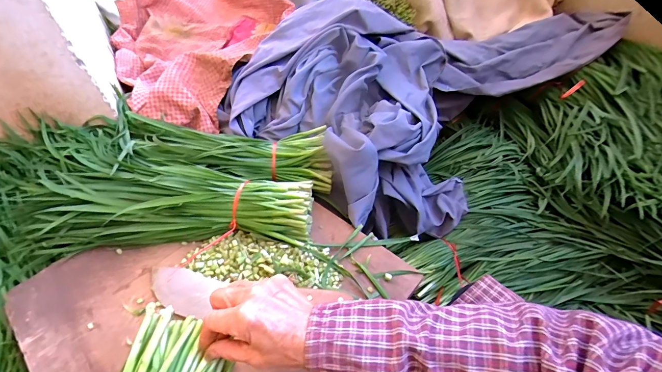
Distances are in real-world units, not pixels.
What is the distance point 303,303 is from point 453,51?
2.432 ft

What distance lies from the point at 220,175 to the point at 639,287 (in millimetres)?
790

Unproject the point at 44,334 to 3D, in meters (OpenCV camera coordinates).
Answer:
(-0.369, 0.191, 0.431)

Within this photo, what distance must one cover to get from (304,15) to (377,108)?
0.859 ft

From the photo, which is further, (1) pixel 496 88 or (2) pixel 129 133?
(1) pixel 496 88

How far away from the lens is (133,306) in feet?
1.498

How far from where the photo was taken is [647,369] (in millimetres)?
227

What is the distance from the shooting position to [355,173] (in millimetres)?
526

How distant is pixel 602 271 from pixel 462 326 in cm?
53.7

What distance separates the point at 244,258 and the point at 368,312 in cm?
24.6

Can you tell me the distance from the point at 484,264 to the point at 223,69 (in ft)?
2.223

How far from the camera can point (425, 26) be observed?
84.5cm

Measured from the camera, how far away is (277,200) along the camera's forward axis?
1.584 feet

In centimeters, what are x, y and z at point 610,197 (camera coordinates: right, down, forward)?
(53.3, 2.2, 61.7)

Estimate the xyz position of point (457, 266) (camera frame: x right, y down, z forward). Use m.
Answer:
(0.258, 0.163, 0.668)

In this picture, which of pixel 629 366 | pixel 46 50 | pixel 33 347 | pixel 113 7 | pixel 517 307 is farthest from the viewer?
pixel 113 7

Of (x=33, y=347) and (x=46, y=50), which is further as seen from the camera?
(x=46, y=50)

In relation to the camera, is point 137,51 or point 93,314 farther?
point 137,51

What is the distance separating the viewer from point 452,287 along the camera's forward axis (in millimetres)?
671

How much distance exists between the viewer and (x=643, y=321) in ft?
1.992

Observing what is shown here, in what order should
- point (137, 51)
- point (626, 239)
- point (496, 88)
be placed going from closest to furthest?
point (626, 239), point (496, 88), point (137, 51)

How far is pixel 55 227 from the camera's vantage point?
535mm

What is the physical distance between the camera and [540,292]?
2.134 ft
